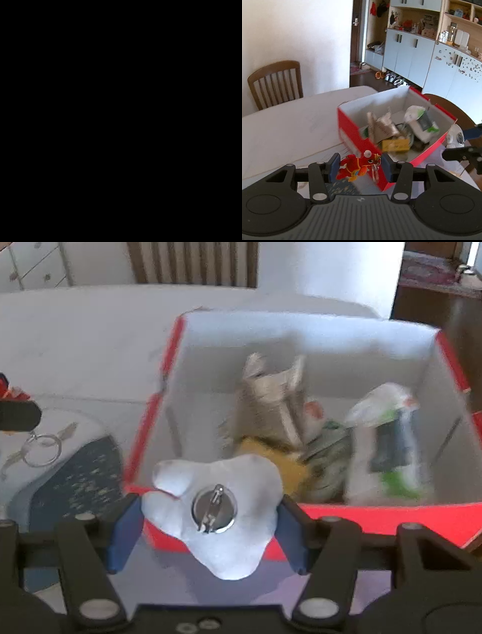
Question: Distance between the surface at <452, 455> and the white plush badge @ <218, 514> please
Answer: 28.4cm

Question: Which has more distance from the camera: the surface at <452, 455> or the white plush badge @ <218, 514>?
Answer: The surface at <452, 455>

Question: Tell me how far into the scene the blue patterned mat @ <67, 489> sits, measured from the camera.
Answer: 35.8cm

Question: Pick the nearer of the red box @ <393, 516> and the surface at <382, 367>.
Answer: The red box @ <393, 516>

Question: Estimate the real-world distance between the red box @ <393, 516> and the blue patterned mat @ <67, 489>.
Answer: 30.9cm

Question: How far is the surface at <198, 263> from me, looking through this camera?
Answer: 119.4cm

Question: I'd like to know how much farther the surface at <65, 250> is than the surface at <345, 394> from where the camera is.
Answer: 78.6cm

